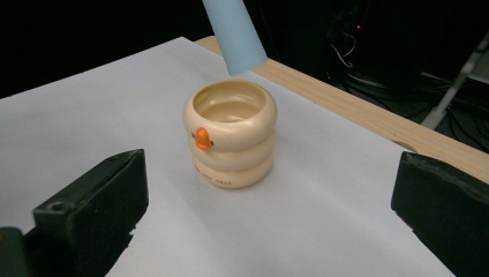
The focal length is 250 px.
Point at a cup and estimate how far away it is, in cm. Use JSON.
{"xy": [230, 110], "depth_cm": 31.3}
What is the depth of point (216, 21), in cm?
16.8
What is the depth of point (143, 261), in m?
0.247
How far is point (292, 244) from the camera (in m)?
0.256
